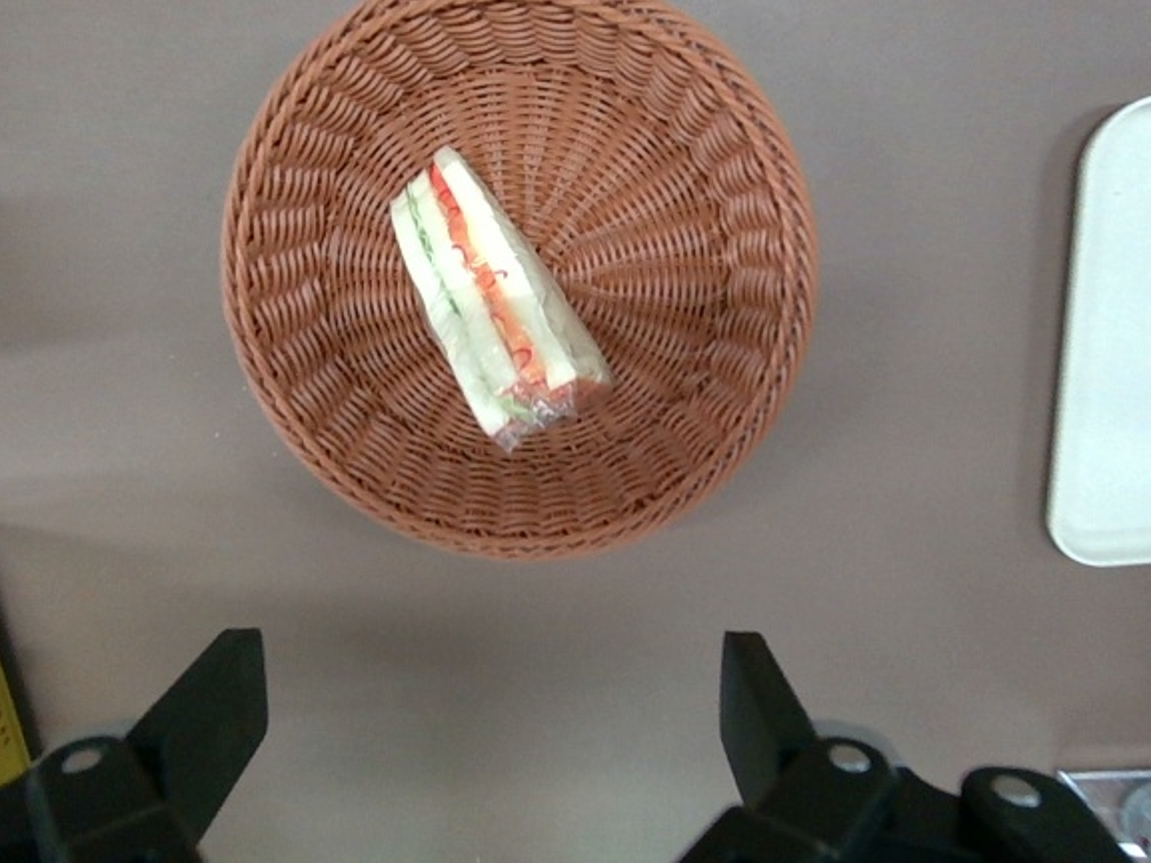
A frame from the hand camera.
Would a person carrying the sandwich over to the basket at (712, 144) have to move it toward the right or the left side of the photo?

Right.

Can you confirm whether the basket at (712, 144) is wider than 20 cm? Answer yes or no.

Yes.

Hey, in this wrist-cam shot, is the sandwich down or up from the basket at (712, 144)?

Down.

